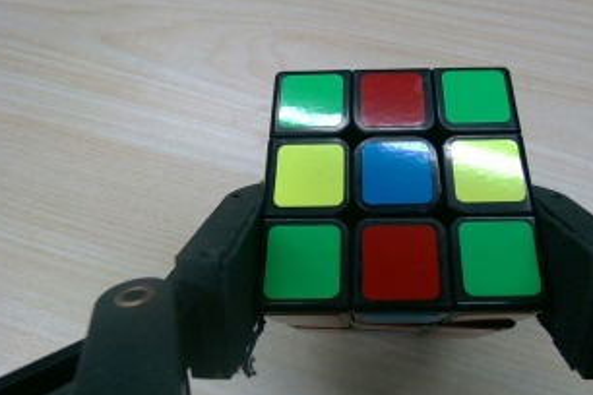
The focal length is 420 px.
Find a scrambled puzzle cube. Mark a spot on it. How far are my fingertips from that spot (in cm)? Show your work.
Where the fingertips would meet: at (389, 208), depth ≈ 11.2 cm
Scrambled puzzle cube: at (400, 250), depth ≈ 8.1 cm
Ahead = object depth - fingertip depth = 8.1 - 11.2 = -3.1 cm
Right of the fingertips ≈ 0.0 cm
Down from the fingertips ≈ 0.6 cm
Total distance = √(ahead² + right² + down²) = √((-3.1)² + 0.0² + 0.6²) = 3.2 cm
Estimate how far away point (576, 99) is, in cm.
19.0
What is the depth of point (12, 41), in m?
0.212
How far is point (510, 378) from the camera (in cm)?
14.1
